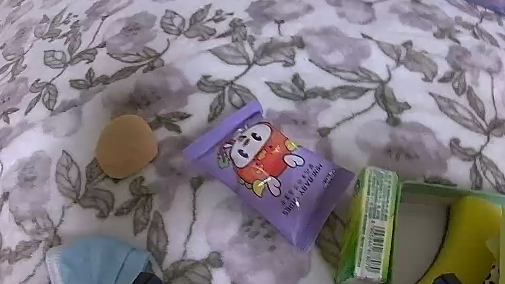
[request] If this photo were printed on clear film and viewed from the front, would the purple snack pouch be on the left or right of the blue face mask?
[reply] right
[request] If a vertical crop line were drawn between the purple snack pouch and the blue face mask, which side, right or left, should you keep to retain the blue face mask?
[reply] left
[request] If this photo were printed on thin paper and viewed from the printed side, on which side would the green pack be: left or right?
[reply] right
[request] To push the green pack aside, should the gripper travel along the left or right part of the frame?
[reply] right
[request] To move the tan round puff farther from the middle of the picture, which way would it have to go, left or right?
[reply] left
